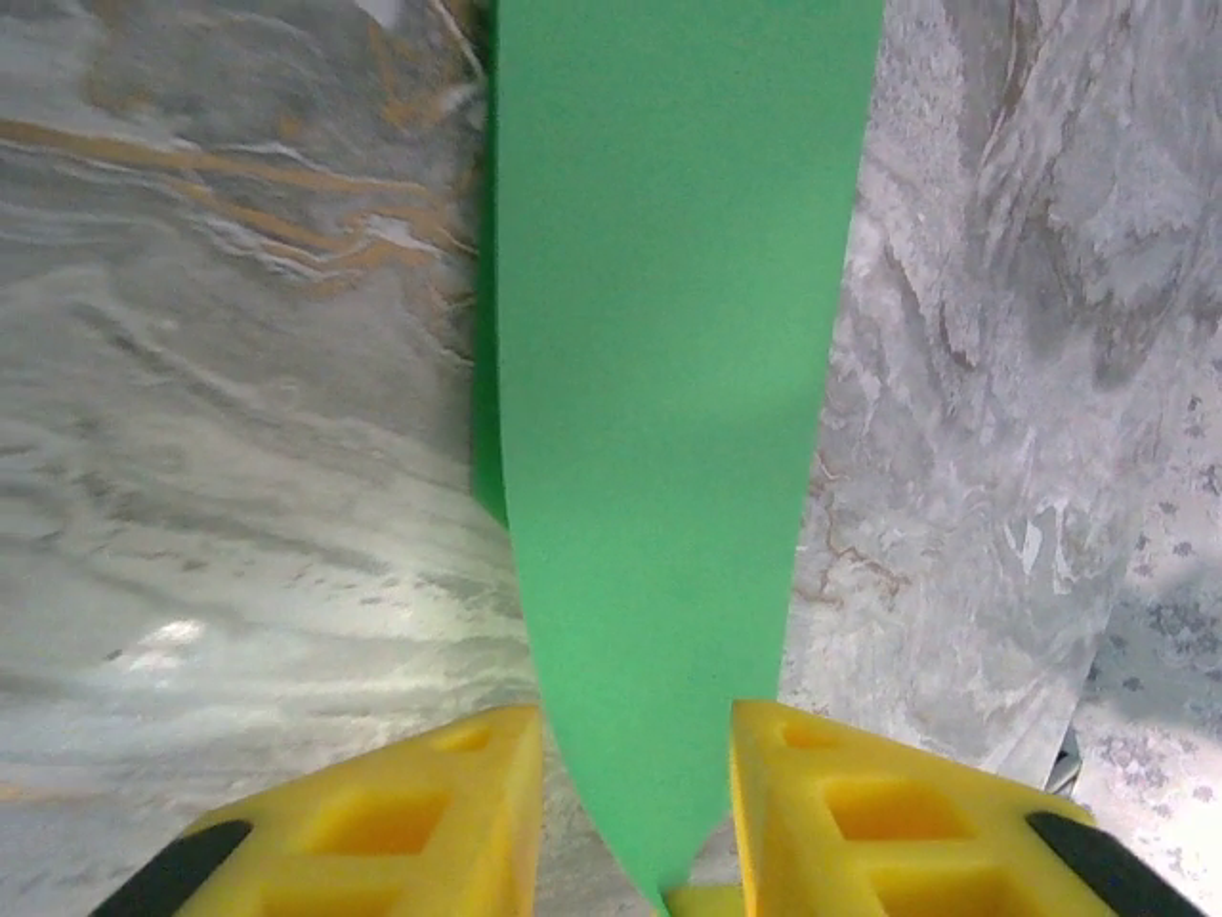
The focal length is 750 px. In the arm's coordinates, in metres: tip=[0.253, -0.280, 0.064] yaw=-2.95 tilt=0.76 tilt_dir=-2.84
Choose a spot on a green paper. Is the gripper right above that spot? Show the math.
Green paper: pixel (680, 134)
Going straight down, the gripper lands at: (427, 589)
Offset right in the picture ≈ 0.058 m
Offset up in the picture ≈ 0.071 m
Picture right, in the arm's axes = (cos(yaw), sin(yaw)) = (cos(-2.95), sin(-2.95)) = (-0.982, -0.190)
Picture up, in the arm's axes = (-sin(yaw), cos(yaw)) = (0.190, -0.982)
Move = offset right * picture right + offset up * picture up = 0.058 * (-0.982, -0.190) + 0.071 * (0.190, -0.982) = (-0.043, -0.081) m
New position = tip + move = (0.253, -0.280) + (-0.043, -0.081) = (0.210, -0.361) m
Length of the move = sqrt((-0.043)^2 + (-0.081)^2) = 0.092 m
Lined up (within 0.02 m)? 0.092 >= 0.02, so no
